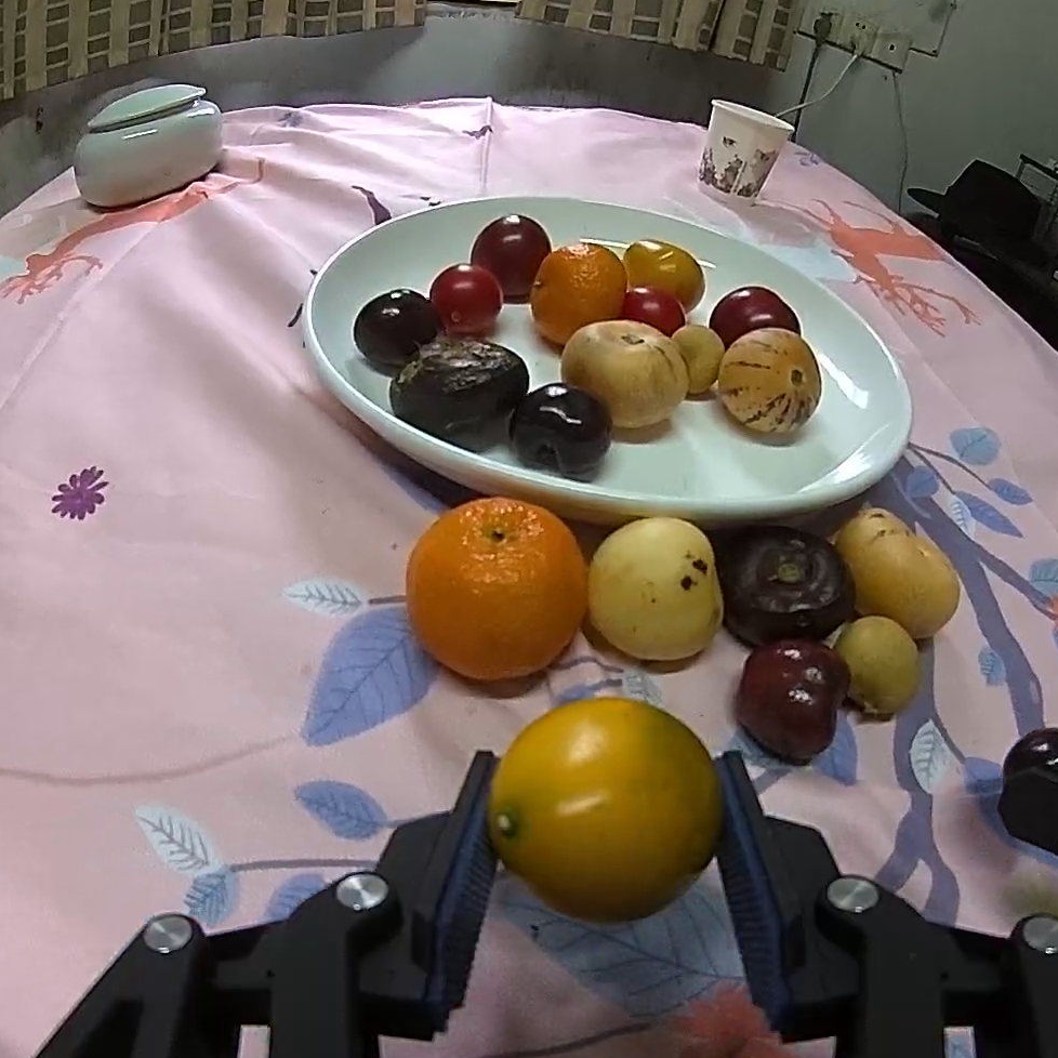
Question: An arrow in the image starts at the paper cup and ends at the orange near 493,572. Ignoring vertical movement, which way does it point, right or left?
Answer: Left.

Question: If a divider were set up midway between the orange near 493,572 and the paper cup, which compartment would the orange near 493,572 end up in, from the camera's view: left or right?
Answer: Left.

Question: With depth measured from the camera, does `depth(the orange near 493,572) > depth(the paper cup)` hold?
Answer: No.

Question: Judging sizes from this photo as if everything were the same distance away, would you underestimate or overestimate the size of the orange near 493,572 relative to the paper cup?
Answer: Overestimate.

